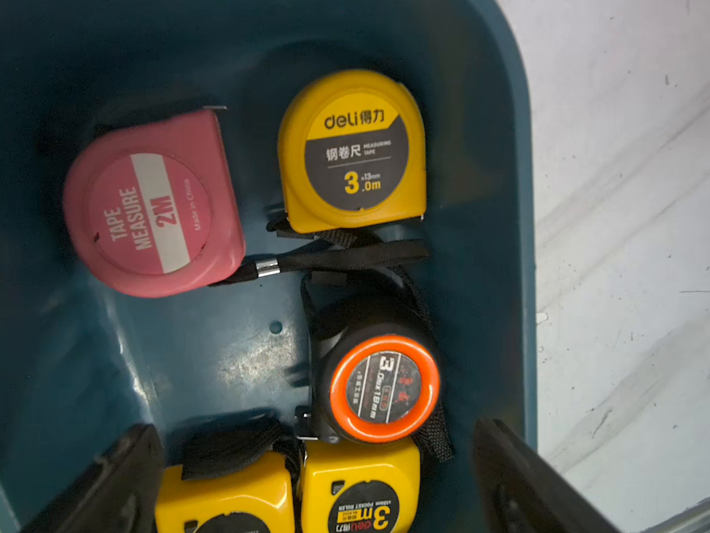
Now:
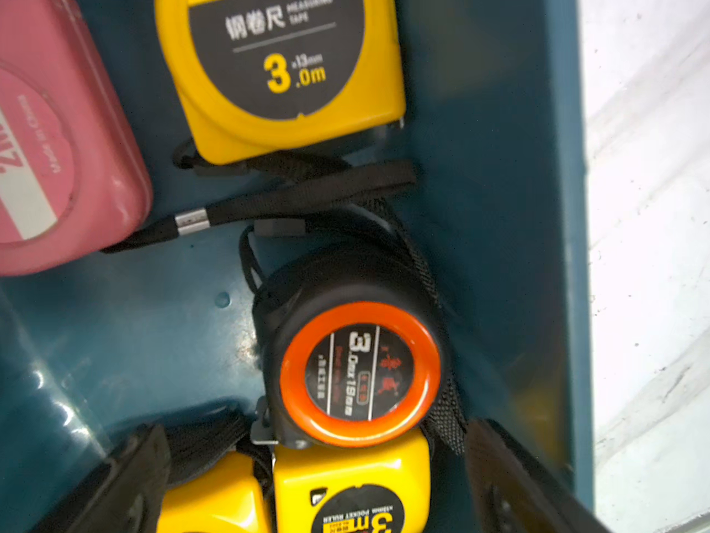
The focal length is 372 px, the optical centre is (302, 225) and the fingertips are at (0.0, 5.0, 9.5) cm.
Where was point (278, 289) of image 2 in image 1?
[328, 322]
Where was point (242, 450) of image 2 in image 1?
[277, 450]
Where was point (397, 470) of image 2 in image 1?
[397, 471]
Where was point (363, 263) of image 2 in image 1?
[390, 308]
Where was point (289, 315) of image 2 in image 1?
[340, 341]
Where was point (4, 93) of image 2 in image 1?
[176, 177]
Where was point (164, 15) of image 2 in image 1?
[289, 142]
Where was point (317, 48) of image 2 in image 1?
[377, 170]
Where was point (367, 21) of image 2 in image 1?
[409, 157]
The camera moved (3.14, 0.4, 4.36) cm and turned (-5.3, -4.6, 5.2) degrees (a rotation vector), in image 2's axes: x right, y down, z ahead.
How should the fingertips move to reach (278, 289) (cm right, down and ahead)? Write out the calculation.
Same point in image 1: (328, 322)
Lens distortion: small
With the camera's turn undone = (328, 322) rotated by (5.3, 4.6, -5.2) degrees = (365, 283)
Parallax in x = 365 - 278 = 87 px
Pixels from centre = 365 - 302 = 63 px
Depth = (focal length * move right - pixels from centre * move ahead) / parallax = (372 * 3.14 - 63 * 4.36) / 87 = (1168.08 - 274.68) / 87 = 893.4 / 87 = 10.3 cm
Right of the camera = (x - centre x) * depth / focal length = (278 - 302) * 10.3 / 372 = -0.7 cm
Down from the camera = (y - centre y) * depth / focal length = (289 - 225) * 10.3 / 372 = 1.8 cm
From the fingertips = (right, down, depth) - fingertips = (-0.7, 1.8, 10.3) - (0.0, 5.0, 9.5) = (-0.7, -3.2, 0.8) cm
Is that point where the fingertips would close? no
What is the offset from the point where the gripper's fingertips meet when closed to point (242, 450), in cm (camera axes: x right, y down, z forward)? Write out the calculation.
Same point in image 1: (277, 450)
Lens distortion: small
With the camera's turn undone = (277, 450) rotated by (5.3, 4.6, -5.2) degrees = (325, 405)
Parallax in x = 325 - 242 = 83 px
Pixels from centre = 325 - 302 = 23 px
Depth = (focal length * move right - pixels from centre * move ahead) / parallax = (372 * 3.14 - 23 * 4.36) / 83 = (1168.08 - 100.28) / 83 = 1067.8 / 83 = 12.9 cm
Right of the camera ≈ -2.1 cm
Down from the camera ≈ 7.3 cm
From the fingertips = (right, down, depth) - fingertips = (-2.1, 7.3, 12.9) - (0.0, 5.0, 9.5) = (-2.1, 2.3, 3.4) cm
Is that point where the fingertips would close? no
